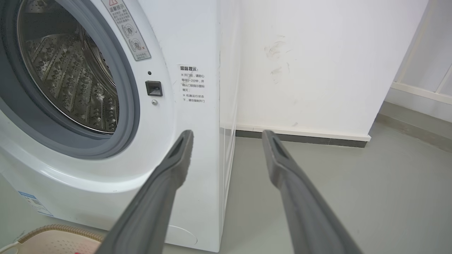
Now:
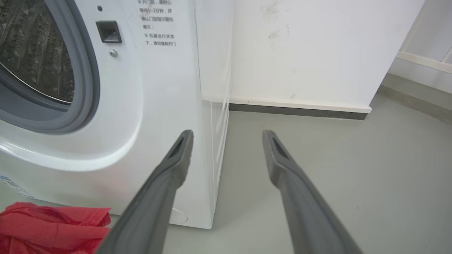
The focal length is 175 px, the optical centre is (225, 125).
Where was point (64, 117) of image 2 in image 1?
[104, 146]
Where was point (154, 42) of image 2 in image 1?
[189, 99]
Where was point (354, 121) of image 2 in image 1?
[354, 149]
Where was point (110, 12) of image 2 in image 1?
[157, 76]
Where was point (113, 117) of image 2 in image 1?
[144, 148]
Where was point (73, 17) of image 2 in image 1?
[128, 77]
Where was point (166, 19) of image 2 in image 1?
[200, 86]
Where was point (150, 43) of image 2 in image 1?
[186, 100]
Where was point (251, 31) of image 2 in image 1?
[256, 68]
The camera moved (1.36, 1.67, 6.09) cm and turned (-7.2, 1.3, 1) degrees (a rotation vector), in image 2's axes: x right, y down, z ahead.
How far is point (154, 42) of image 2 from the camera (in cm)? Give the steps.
In image 1: (189, 99)
Lens distortion: small
Corrected for the turn = (189, 99) rotated by (7.2, -1.3, -1) degrees = (183, 76)
Parallax in y = 76 − 42 = 34 px
Pixels from centre = 76 − 125 = -49 px
Depth = (focal length × move down − pixels from centre × move ahead) / parallax = (175 × 1.67 − (-49) × 6.09) / 34 = (292.25 − (-298.41)) / 34 = 590.66 / 34 = 17.4 cm
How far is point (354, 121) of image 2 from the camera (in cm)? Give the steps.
In image 1: (354, 149)
Lens distortion: small
Corrected for the turn = (354, 149) rotated by (7.2, -1.3, -1) degrees = (347, 124)
Parallax in x = 347 − 354 = -7 px, too small to triangulate
Depth by eye ≈ 86.0 cm
